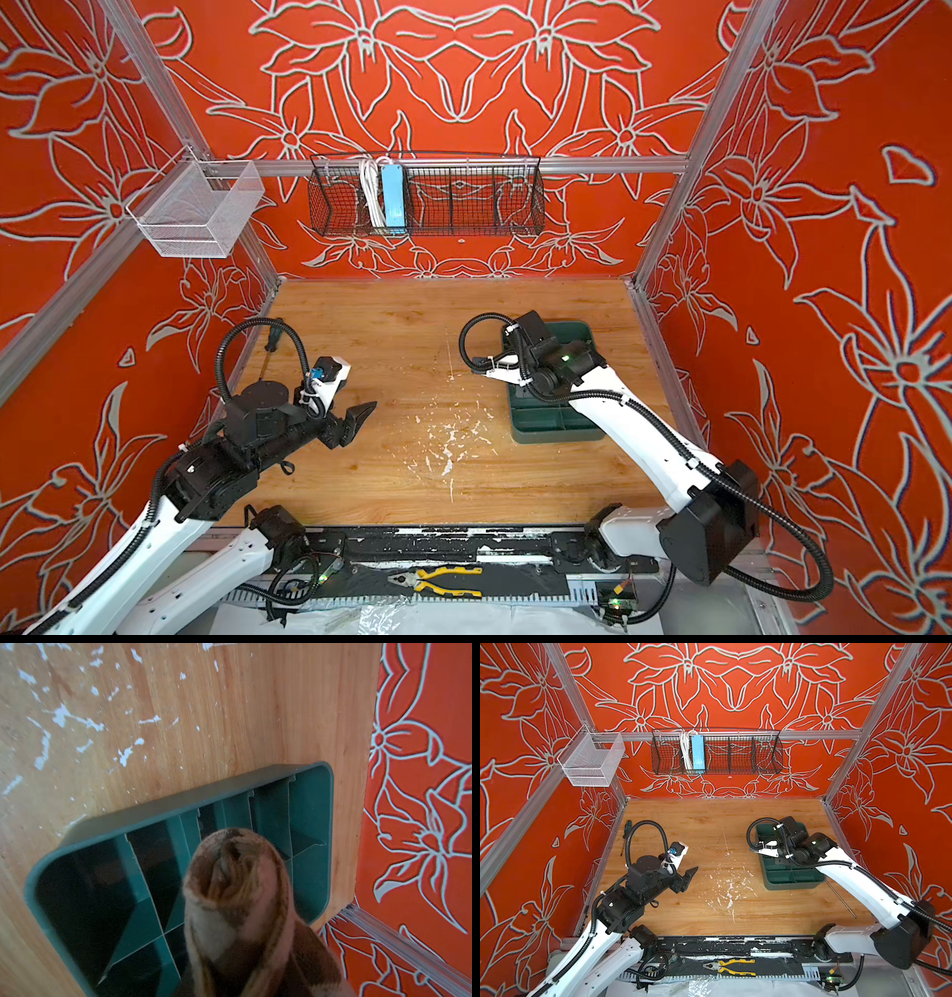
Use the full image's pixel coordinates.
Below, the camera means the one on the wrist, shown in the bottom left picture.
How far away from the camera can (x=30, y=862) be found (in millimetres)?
200

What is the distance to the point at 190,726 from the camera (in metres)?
0.240

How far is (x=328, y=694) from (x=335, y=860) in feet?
1.072

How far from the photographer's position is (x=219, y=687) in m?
0.245

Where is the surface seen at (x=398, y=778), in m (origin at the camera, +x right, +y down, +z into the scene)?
(0.352, -0.085, 0.442)

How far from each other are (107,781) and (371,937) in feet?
2.302

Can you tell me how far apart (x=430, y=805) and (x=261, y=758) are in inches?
14.73

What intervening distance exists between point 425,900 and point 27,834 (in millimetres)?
694

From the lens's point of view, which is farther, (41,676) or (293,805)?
(293,805)

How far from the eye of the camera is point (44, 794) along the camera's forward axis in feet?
0.630

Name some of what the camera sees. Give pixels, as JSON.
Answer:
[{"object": "beige-and-brown argyle sock", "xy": [241, 908]}]

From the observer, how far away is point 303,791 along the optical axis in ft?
1.000

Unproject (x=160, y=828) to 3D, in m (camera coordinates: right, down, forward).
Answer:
(-0.090, 0.009, 0.255)

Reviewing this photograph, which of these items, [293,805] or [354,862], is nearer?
[293,805]

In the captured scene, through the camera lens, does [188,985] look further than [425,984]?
No

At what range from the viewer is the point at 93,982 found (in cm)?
17.9

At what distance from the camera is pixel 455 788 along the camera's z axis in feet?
1.218

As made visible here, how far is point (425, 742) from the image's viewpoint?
15.24 inches
